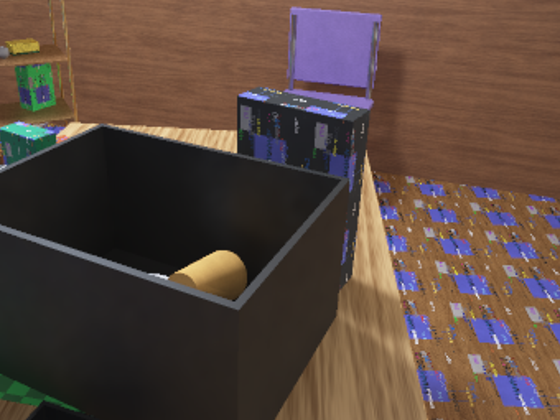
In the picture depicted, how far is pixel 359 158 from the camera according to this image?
827mm

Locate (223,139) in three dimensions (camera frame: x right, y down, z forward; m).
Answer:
(-0.141, -0.175, 1.440)

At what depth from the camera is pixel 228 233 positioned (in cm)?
86.4

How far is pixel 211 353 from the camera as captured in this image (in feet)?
1.793

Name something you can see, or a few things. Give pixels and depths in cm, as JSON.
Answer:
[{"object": "cup", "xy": [214, 275], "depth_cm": 75.6}]

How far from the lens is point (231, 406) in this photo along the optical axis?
1.857 ft

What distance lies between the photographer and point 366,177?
1.277 metres

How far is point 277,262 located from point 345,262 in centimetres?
33.6

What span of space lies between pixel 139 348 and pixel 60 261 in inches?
4.62

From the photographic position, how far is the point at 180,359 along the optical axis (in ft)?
1.869

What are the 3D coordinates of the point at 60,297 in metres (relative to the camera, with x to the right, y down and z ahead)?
(-0.229, 0.091, 0.610)

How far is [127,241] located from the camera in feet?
3.161

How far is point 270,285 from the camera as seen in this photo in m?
0.568
